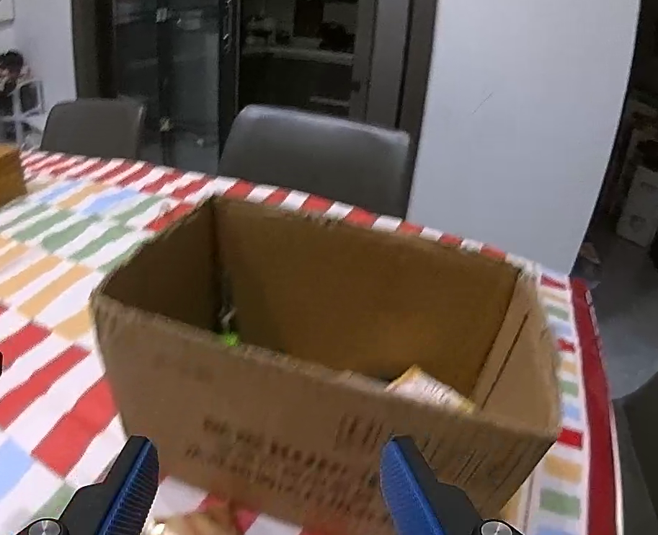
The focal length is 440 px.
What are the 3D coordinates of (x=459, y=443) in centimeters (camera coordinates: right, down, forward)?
(5.6, 7.1, 17.0)

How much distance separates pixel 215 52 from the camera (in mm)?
1579

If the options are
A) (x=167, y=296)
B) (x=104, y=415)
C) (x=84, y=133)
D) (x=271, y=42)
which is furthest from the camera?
(x=271, y=42)

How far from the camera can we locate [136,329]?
0.636ft

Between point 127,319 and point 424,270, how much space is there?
7.60 inches

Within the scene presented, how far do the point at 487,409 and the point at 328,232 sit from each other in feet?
0.541

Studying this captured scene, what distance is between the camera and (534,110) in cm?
117.0

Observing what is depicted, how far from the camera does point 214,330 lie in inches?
14.19

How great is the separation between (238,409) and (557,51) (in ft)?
4.324

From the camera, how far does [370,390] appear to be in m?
0.171

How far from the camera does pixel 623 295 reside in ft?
7.134

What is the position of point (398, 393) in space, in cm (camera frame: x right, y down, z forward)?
(2.8, 4.9, 16.9)

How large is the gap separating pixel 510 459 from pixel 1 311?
0.499 meters

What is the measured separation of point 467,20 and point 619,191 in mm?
2724

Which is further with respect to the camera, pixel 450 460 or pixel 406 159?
pixel 406 159

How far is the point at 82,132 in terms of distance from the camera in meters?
0.895

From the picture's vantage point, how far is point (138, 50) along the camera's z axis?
1.682 meters

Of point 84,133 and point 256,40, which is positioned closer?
point 84,133

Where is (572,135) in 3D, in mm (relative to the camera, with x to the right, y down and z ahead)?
(735, -411, 1152)

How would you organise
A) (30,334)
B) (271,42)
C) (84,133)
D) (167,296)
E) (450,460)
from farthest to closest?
1. (271,42)
2. (84,133)
3. (30,334)
4. (167,296)
5. (450,460)

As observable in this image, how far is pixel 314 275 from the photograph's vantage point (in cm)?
32.5

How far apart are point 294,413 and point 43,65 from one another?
2.352 metres

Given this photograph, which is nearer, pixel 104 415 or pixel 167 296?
pixel 167 296
